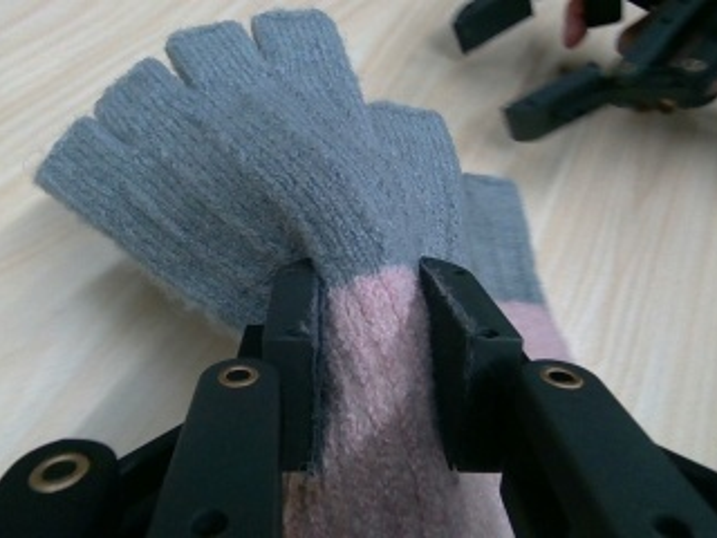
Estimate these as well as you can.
Need to know the nearer one: point <276, 314> or the grey fingerless glove at <278, 144>.
A: point <276, 314> B: the grey fingerless glove at <278, 144>

A

Depth reading at point <523, 155>?
A: 13.1 centimeters B: 25.3 centimeters

B

What's the camera depth reading for point <326, 489>?
A: 8.4 centimeters B: 2.7 centimeters C: 14.8 centimeters D: 4.8 centimeters

A

Tell me which of point <108, 66> and point <213, 191> is more distant from the lens.
A: point <108, 66> B: point <213, 191>

A

Say whether point <704, 207> sits closer to the lens than point <348, 299> does.
A: No B: Yes

A

